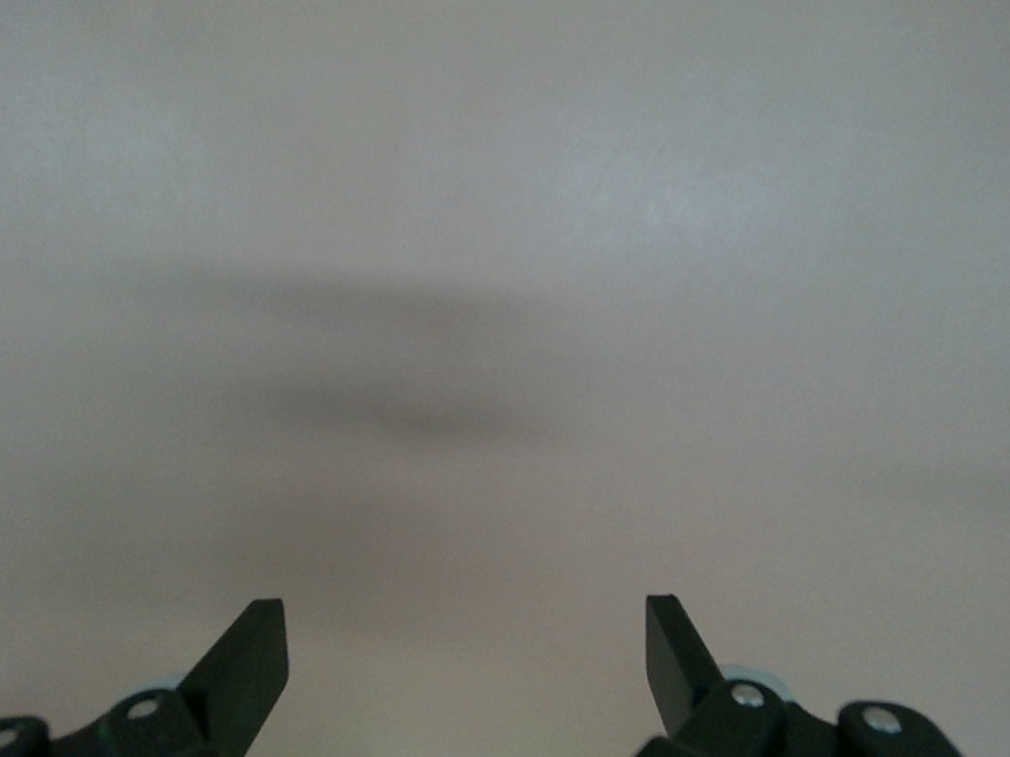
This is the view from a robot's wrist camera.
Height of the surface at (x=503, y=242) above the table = 0.0 centimetres.
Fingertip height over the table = 35.0 centimetres.
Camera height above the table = 49.7 centimetres.
